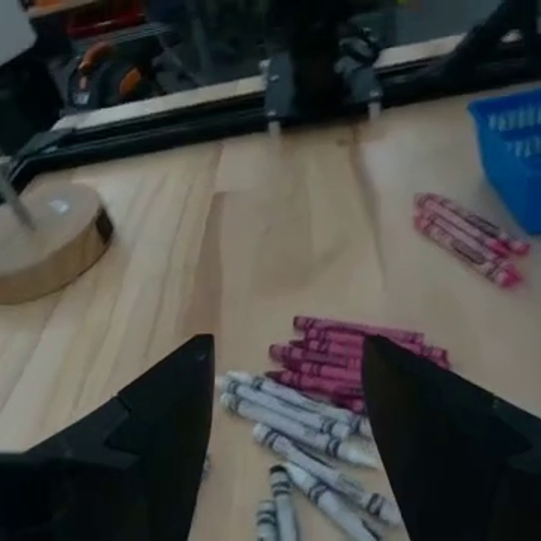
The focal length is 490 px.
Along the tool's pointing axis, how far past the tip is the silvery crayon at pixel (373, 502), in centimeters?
7.3
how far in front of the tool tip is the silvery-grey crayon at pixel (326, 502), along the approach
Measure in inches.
3.0
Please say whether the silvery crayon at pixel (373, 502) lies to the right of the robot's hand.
Yes.
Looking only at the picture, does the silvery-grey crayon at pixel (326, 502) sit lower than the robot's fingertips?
Yes.
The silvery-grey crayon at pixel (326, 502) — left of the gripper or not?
No.
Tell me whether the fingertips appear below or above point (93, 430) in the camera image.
Above.
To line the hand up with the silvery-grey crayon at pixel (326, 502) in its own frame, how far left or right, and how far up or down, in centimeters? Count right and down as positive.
2.5, 11.8
